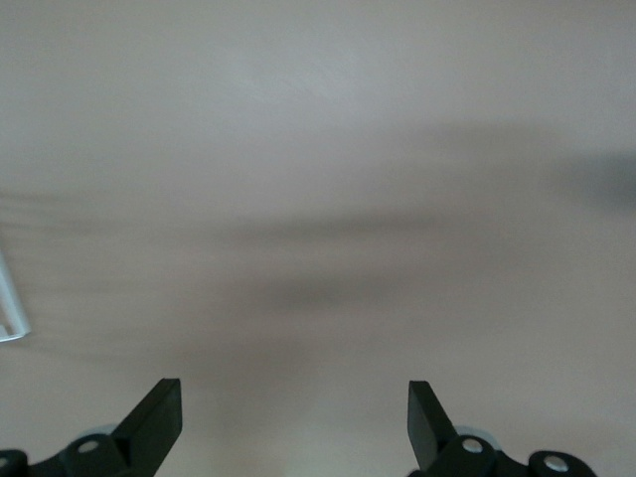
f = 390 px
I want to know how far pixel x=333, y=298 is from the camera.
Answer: I'd estimate 55.2 cm.
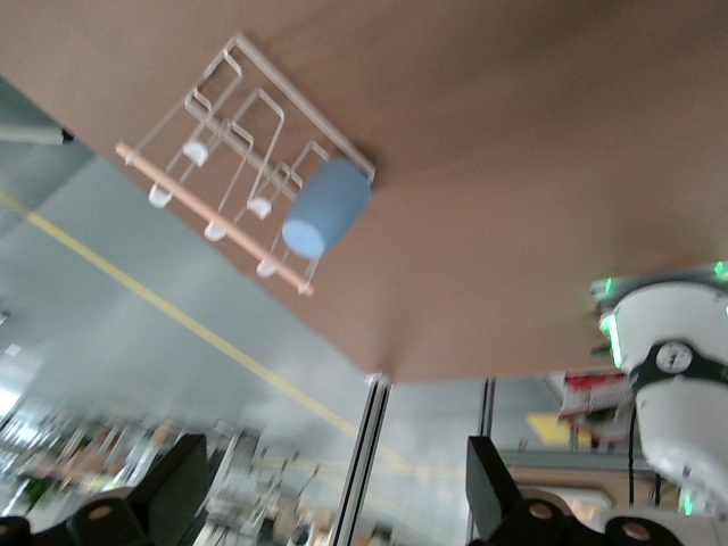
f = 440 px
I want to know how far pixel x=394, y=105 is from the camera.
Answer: I'd estimate 50.2 cm.
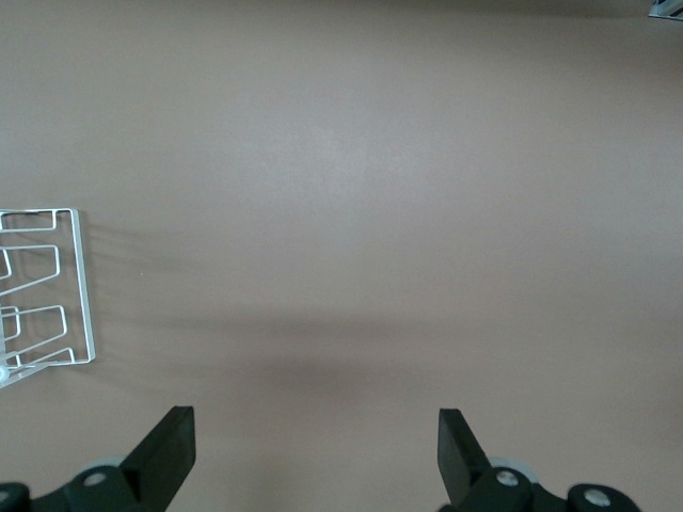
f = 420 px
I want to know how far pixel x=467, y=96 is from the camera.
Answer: I'd estimate 59.1 cm.
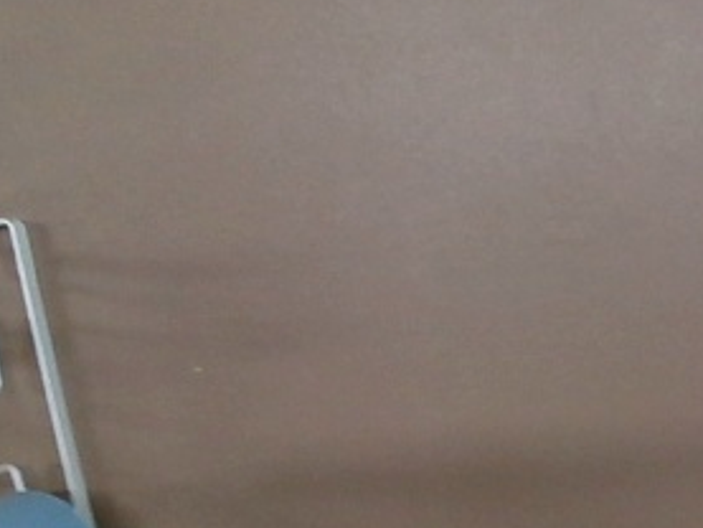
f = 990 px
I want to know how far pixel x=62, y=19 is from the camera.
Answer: I'd estimate 59.7 cm.
